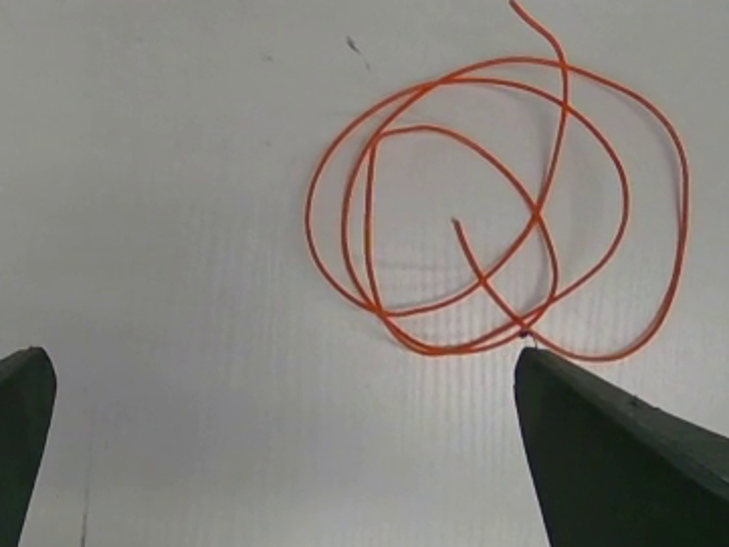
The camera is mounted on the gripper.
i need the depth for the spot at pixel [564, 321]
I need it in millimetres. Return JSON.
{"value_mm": 315}

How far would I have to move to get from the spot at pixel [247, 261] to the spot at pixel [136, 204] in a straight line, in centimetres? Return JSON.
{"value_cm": 4.9}

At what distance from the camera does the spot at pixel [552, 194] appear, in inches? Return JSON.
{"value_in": 12.5}

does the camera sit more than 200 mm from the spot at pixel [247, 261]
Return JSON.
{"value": true}

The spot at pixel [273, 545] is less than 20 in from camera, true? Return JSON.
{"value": true}

